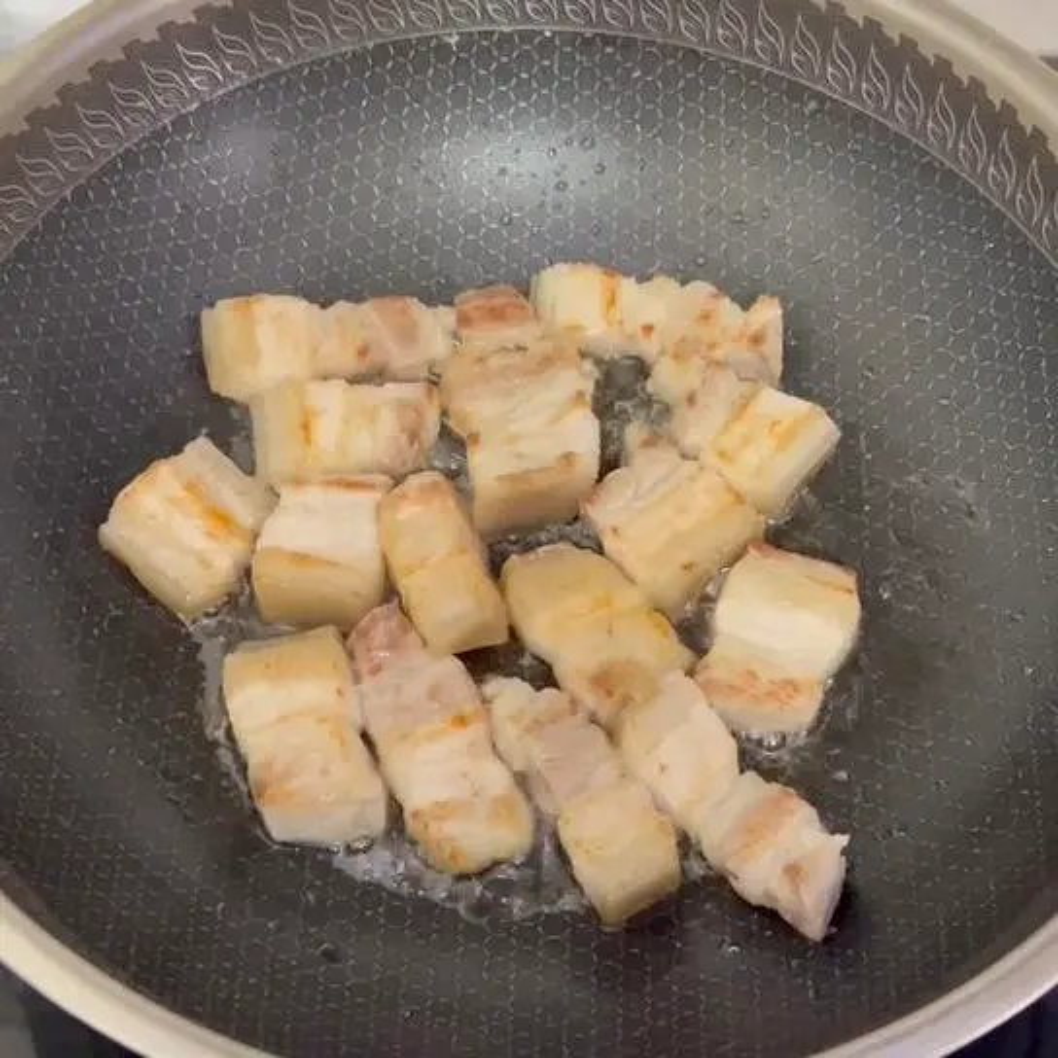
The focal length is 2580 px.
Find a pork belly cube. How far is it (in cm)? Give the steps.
Pixel: (436, 749)
Edge pixels: (372, 611), (491, 864)
Size in pixels = √((491 - 372)² + (864 - 611)²) = 280 px
Actual size ≈ 5.2 cm
Depth = focal length · actual size / size in pixels = 2580 · 5.2 / 280 = 47.9 cm
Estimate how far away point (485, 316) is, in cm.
53.4
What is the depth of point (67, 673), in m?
0.49
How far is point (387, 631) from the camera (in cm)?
49.5
